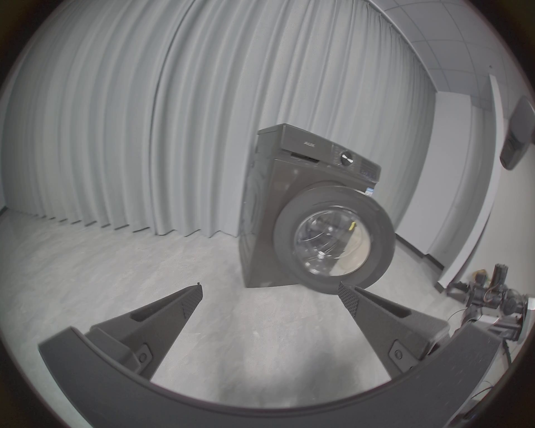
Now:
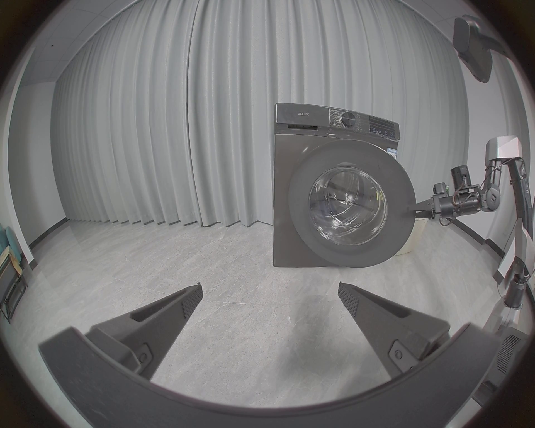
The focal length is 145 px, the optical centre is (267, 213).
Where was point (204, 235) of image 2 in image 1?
[160, 248]
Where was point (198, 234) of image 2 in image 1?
[152, 246]
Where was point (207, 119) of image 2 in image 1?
[180, 109]
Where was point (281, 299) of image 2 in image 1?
[259, 322]
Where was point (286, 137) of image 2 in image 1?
[286, 164]
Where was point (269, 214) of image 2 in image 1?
[234, 225]
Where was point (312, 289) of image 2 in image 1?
[285, 308]
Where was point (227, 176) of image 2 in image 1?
[192, 181]
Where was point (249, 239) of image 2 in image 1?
[213, 254]
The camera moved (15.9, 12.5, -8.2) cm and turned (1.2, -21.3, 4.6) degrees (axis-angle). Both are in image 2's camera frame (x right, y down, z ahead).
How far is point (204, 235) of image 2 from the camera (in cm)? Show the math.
Match in image 1: (160, 248)
Lens distortion: too large to triangulate
Depth: about 115.0 cm
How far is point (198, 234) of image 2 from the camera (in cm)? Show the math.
Match in image 1: (152, 246)
Lens distortion: too large to triangulate
Depth: about 116.7 cm
